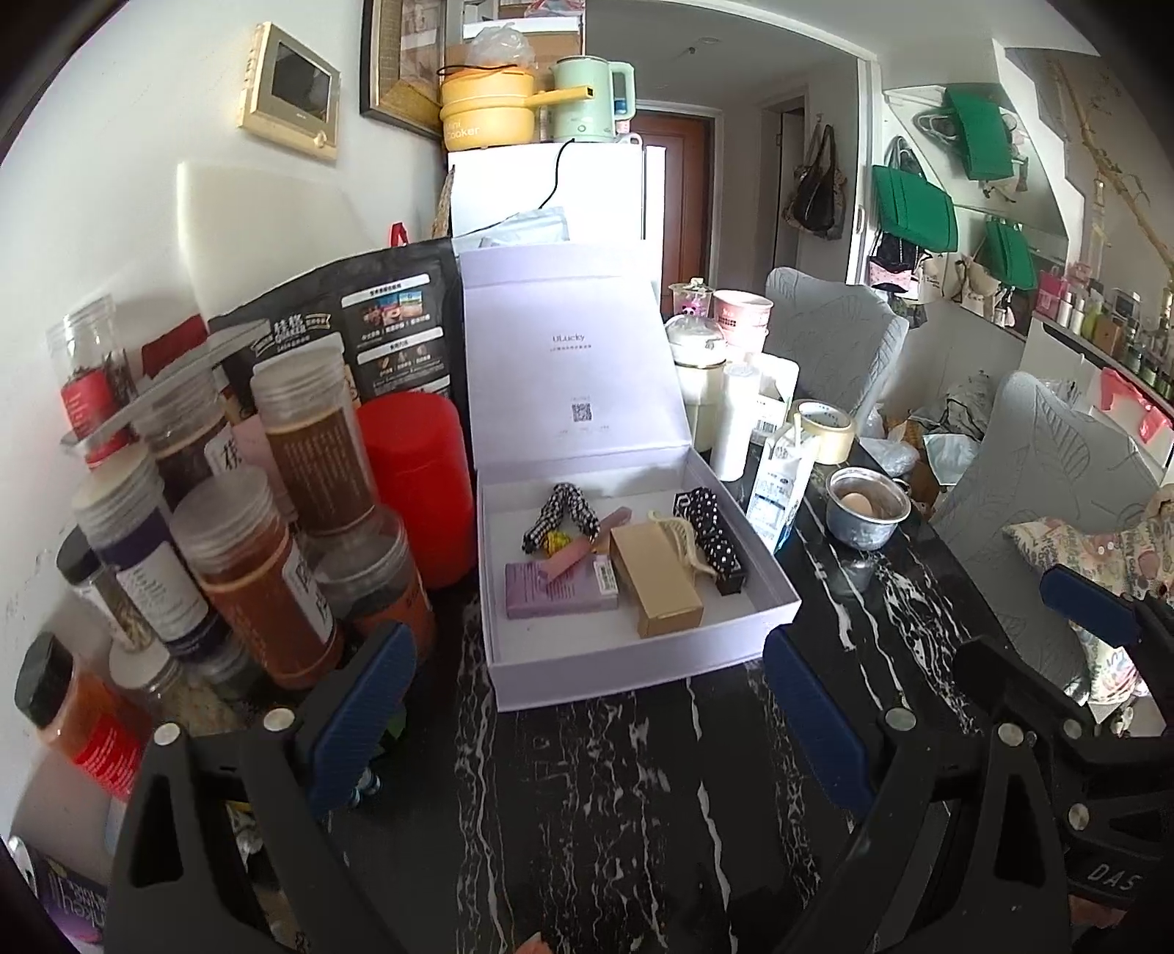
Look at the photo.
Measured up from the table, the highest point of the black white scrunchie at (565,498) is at 51 mm.
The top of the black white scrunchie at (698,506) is 57 mm above the table.
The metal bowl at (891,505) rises 56 mm from the table.
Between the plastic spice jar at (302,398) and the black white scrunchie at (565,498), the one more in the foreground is the plastic spice jar.
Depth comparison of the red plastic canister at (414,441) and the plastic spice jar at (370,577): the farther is the red plastic canister.
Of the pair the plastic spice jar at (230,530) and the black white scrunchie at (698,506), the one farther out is the black white scrunchie.
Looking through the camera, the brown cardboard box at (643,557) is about 356 mm away.
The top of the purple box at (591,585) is 21 mm above the table.
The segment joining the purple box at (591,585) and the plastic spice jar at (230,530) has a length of 270 mm.
